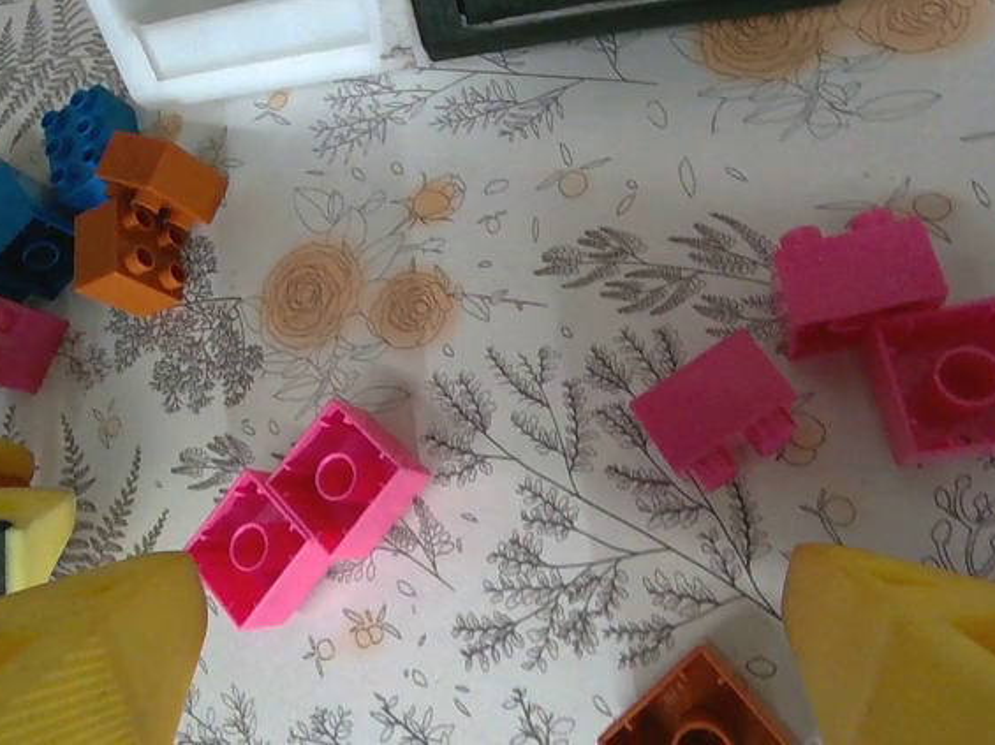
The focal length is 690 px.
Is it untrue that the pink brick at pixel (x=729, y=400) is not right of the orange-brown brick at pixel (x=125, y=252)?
yes

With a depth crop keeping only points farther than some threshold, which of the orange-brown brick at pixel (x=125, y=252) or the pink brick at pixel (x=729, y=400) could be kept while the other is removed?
the orange-brown brick

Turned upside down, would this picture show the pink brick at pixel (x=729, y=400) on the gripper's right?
no

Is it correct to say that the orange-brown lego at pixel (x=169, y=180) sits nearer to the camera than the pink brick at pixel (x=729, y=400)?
no

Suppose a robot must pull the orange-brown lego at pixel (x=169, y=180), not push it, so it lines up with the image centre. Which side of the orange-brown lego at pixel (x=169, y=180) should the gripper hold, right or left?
right

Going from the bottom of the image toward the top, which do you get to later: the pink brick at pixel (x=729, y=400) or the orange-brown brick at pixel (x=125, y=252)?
the orange-brown brick

